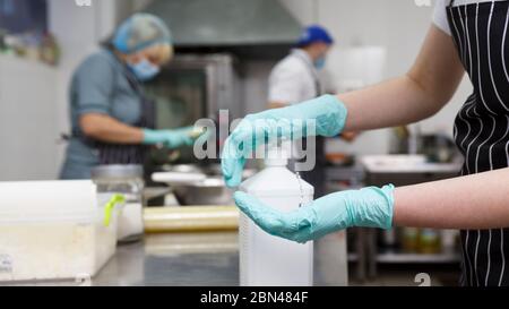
- Point 184,199 and the blue face mask at 145,70: which is further from the camera?
- The blue face mask at 145,70
- If I'm looking through this camera, how far away is the teal latex glove at 324,213? (in cm)
- Approximately 133 centimetres
- How much distance separates the camera from point 403,214? (in cm)
- Approximately 132 centimetres
- What's the distance from my viewpoint to point 489,247? (in cm)
- Approximately 146 centimetres
- Please estimate how far the blue face mask at 145,70 lies from the teal latex glove at 324,213. (in cm)
- Approximately 156 centimetres
- Point 259,136 is how far from the camera? (in cm)
- Approximately 145 centimetres
